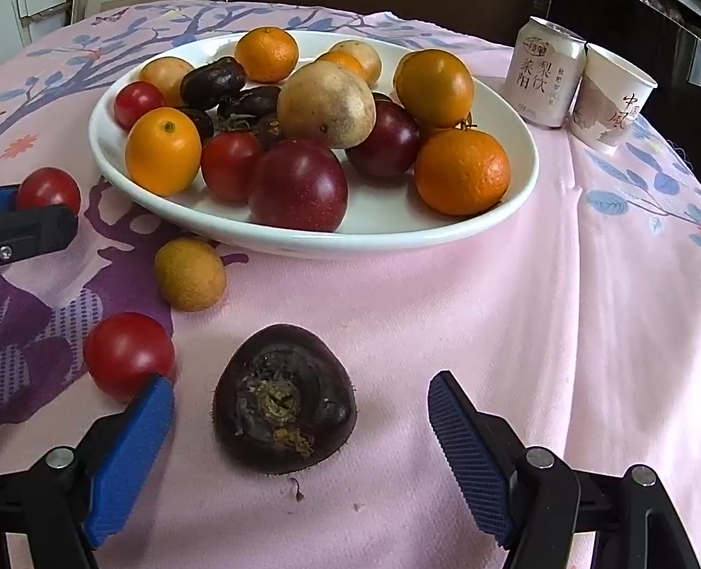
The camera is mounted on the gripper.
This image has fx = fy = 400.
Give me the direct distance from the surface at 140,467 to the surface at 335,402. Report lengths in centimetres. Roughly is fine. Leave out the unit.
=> 6
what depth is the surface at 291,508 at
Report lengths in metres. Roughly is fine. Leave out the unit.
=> 0.11
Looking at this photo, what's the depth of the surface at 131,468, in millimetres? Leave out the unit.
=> 76
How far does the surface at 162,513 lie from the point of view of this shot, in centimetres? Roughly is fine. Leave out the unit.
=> 10
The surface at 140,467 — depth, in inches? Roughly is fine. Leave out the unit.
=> 3
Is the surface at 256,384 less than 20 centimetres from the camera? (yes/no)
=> Yes.
